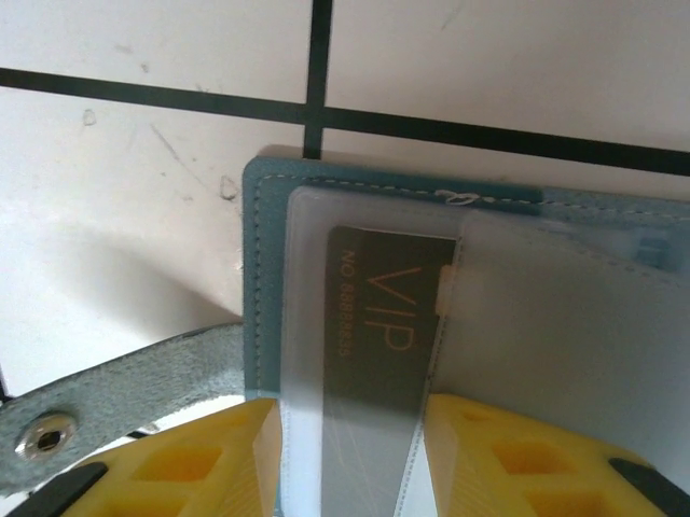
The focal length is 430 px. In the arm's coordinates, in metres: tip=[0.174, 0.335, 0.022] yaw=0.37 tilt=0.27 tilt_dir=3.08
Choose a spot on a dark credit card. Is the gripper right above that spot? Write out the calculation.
Dark credit card: pixel (382, 275)
Going straight down, the gripper lands at: (357, 409)
Offset right in the picture ~ 0.006 m
Offset up in the picture ~ 0.034 m
Picture right, in the arm's axes = (cos(yaw), sin(yaw)) = (cos(0.37), sin(0.37)) = (0.932, 0.362)
Picture up, in the arm's axes = (-sin(yaw), cos(yaw)) = (-0.362, 0.932)
Move = offset right * picture right + offset up * picture up = 0.006 * (0.932, 0.362) + 0.034 * (-0.362, 0.932) = (-0.007, 0.034) m
New position = tip + move = (0.174, 0.335) + (-0.007, 0.034) = (0.167, 0.369) m
Length of the move = sqrt((-0.007)**2 + 0.034**2) = 0.035 m
Lined up (within 0.02 m)? 0.035 >= 0.02, so no
